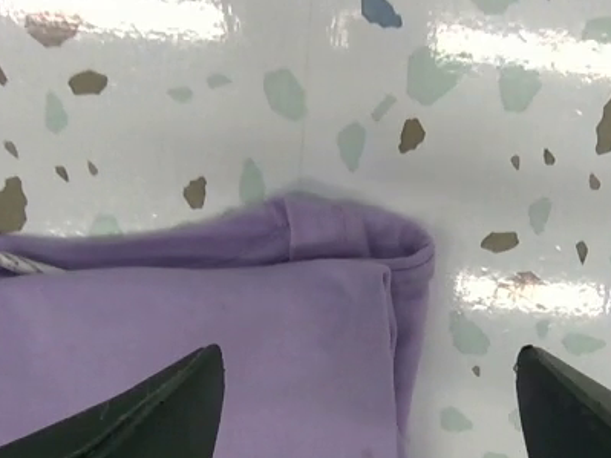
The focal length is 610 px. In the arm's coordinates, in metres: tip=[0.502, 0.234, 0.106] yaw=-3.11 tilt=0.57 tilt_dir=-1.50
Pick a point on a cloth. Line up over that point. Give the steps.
Cloth: at (305, 285)
Where the gripper would land: (373, 291)
Offset right in the image ≈ -0.023 m
Offset up in the image ≈ 0.002 m
Image right, in the arm's axes = (cos(yaw), sin(yaw)) = (cos(-3.11), sin(-3.11)) = (-1.000, -0.032)
Image up, in the arm's axes = (-sin(yaw), cos(yaw)) = (0.032, -1.000)
Move = offset right × image right + offset up × image up = -0.023 × (-1.000, -0.032) + 0.002 × (0.032, -1.000) = (0.023, -0.001) m
New position = tip + move = (0.502, 0.234) + (0.023, -0.001) = (0.525, 0.233) m
Length of the move = √(0.023² + (-0.001)²) = 0.023 m
Lined up already (within 0.02 m)? 0.023 ≥ 0.02, so no
